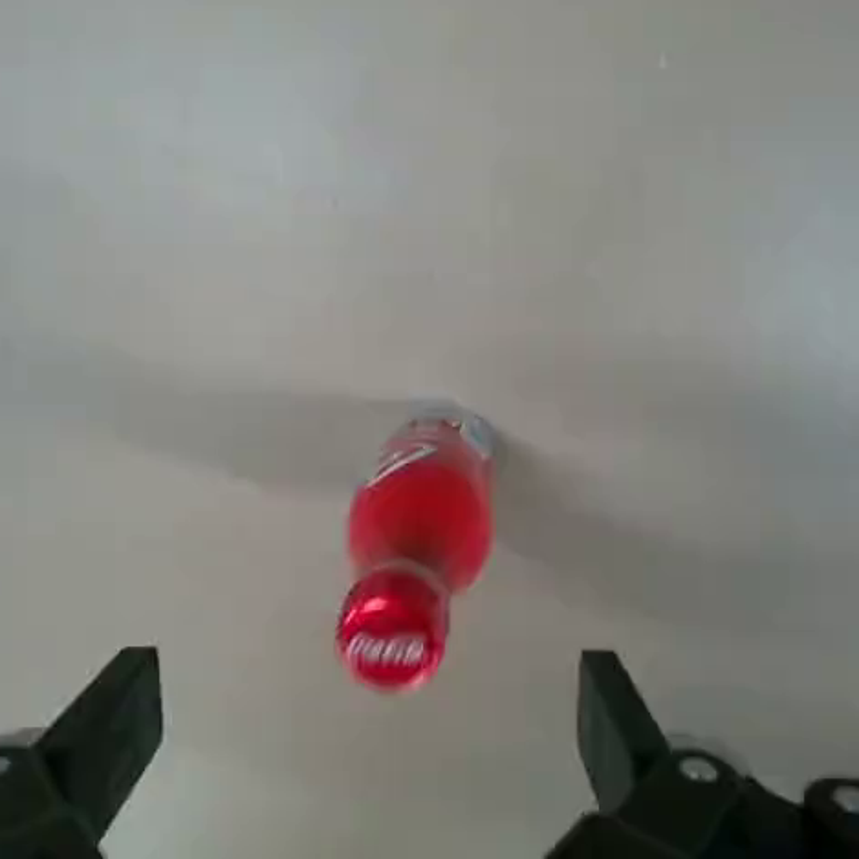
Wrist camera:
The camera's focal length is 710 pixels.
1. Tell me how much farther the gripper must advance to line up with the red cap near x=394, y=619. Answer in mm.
About 31 millimeters, forward only.
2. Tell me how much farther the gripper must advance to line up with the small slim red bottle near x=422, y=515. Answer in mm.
About 83 millimeters, forward only.
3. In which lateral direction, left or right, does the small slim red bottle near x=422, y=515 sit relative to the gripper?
I'd say right.
